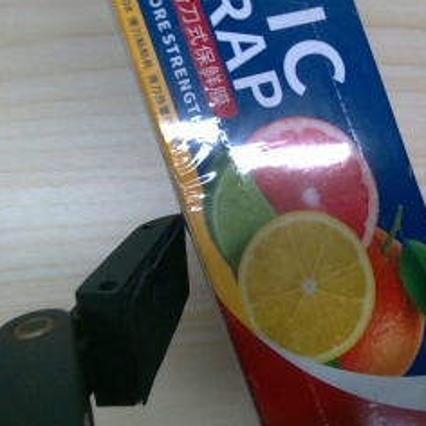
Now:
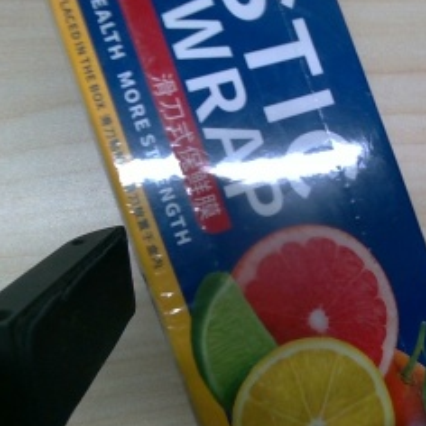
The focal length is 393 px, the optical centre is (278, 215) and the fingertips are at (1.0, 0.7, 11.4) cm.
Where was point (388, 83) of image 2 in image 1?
[373, 35]
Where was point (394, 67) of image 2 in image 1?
[378, 21]
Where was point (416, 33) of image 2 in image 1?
out of view
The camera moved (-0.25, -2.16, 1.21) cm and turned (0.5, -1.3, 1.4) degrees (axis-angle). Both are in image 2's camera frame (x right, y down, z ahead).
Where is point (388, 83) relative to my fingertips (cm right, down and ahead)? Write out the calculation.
Match in image 1: (373, 35)
Lens distortion: small
Corrected for the turn = (373, 35) rotated by (-0.5, 1.3, -1.4) degrees = (378, 36)
Disparity in y = 36 - 83 = -47 px
Pixels from centre = 36 - 215 = -179 px
Depth = (focal length * move down - pixels from centre * move ahead) / disparity = (393 * (-2.16) - (-179) * 1.21) / (-47) = (-848.88 - (-216.59)) / (-47) = -632.29 / (-47) = 13.5 cm
Right of the camera = (x - centre x) * depth / focal length = (388 - 278) * 13.5 / 393 = 3.8 cm
Down from the camera = (y - centre y) * depth / focal length = (83 - 215) * 13.5 / 393 = -4.5 cm
Offset = (right, down, depth) - fingertips = (3.8, -4.5, 13.5) - (1.0, 0.7, 11.4) = (2.8, -5.2, 2.1) cm
Between the fingers? no
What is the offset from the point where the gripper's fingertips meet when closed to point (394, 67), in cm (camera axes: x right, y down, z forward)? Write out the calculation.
Match in image 1: (378, 21)
Lens distortion: small
Corrected for the turn = (378, 21) rotated by (-0.5, 1.3, -1.4) degrees = (382, 22)
Disparity in y = 22 - 67 = -45 px
Pixels from centre = 22 - 215 = -193 px
Depth = (focal length * move down - pixels from centre * move ahead) / disparity = (393 * (-2.16) - (-193) * 1.21) / (-45) = (-848.88 - (-233.53)) / (-45) = -615.35 / (-45) = 13.7 cm
Right of the camera = (x - centre x) * depth / focal length = (394 - 278) * 13.7 / 393 = 4.0 cm
Down from the camera = (y - centre y) * depth / focal length = (67 - 215) * 13.7 / 393 = -5.2 cm
Offset = (right, down, depth) - fingertips = (4.0, -5.2, 13.7) - (1.0, 0.7, 11.4) = (3.0, -5.9, 2.3) cm
Between the fingers? no
